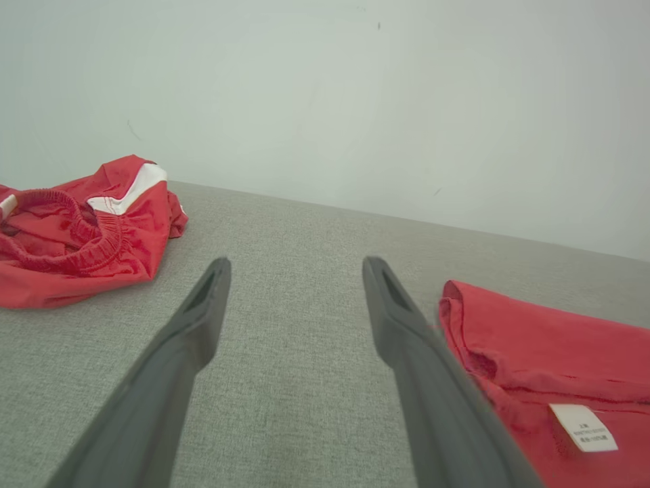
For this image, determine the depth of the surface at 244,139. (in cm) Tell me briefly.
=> 59.6 centimeters or so.
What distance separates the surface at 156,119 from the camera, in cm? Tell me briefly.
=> 57.4 centimeters.
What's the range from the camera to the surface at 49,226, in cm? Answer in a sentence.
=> It's 25.4 centimeters away.
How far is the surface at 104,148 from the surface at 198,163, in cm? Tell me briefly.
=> Just about 18.4 centimeters.
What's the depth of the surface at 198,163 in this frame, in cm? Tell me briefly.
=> 61.2 centimeters or so.
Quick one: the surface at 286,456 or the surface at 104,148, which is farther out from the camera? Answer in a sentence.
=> That's the surface at 104,148.
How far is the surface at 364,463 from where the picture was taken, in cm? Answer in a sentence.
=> I'd estimate 17.6 centimeters.
